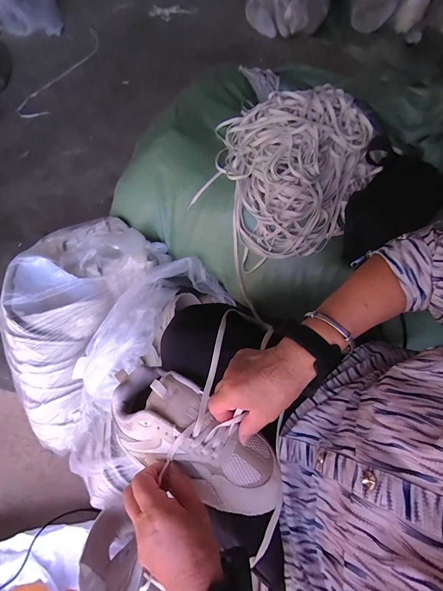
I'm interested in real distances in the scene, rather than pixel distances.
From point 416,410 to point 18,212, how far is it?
1.268 m

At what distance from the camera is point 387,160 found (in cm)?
58.8

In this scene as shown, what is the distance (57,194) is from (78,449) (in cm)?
93.6

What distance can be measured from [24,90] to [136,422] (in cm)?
183.8

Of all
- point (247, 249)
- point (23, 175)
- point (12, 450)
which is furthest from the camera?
point (23, 175)

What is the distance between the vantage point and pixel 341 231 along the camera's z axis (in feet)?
1.868

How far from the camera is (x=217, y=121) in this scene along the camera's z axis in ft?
2.296

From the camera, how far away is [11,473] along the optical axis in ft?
2.237

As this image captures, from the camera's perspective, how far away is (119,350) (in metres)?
0.583

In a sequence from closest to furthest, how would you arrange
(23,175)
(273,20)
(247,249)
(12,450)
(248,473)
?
1. (248,473)
2. (247,249)
3. (12,450)
4. (23,175)
5. (273,20)

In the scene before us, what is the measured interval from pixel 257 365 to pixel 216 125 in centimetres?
64.0

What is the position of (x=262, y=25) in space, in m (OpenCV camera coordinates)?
(0.265, -1.725, 1.739)

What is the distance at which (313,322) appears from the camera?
11.82 inches

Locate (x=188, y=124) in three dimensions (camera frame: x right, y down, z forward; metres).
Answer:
(-0.085, -0.444, 0.705)

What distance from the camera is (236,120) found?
0.653m

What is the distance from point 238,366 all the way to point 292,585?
0.243 m

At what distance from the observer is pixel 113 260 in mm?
655

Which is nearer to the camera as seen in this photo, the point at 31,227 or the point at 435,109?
the point at 435,109

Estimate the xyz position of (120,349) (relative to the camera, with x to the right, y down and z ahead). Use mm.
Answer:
(-217, 115, 582)

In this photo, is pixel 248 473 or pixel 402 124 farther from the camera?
pixel 402 124

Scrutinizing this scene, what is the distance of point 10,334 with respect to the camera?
1.837ft

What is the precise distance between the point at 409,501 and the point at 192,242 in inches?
22.35

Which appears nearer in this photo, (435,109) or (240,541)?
(240,541)
